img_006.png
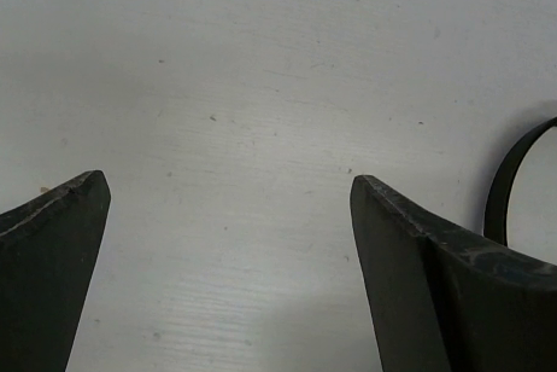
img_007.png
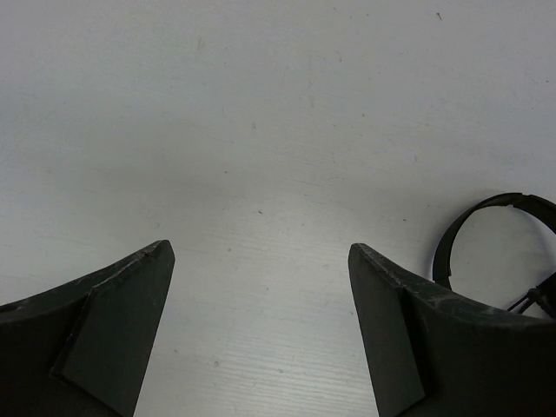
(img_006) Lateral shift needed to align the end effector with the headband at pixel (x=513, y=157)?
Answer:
Right 187 millimeters
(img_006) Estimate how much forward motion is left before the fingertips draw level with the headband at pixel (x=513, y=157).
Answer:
107 millimeters
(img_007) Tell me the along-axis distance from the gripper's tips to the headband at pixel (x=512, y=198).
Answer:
151 millimeters
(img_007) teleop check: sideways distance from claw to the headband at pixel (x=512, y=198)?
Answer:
Right 253 millimeters
